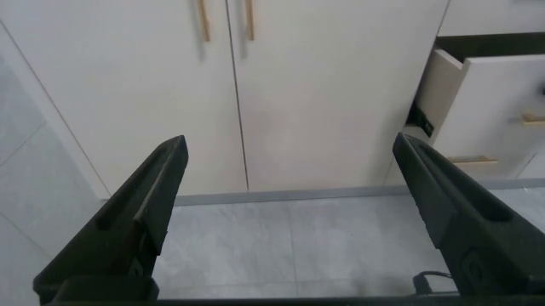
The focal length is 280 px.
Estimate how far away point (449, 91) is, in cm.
55.5
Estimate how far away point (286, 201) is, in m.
0.94
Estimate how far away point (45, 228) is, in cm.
59.1
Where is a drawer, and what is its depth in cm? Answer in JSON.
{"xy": [481, 92], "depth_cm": 53.2}
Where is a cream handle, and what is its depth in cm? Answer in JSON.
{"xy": [205, 22], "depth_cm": 48.1}
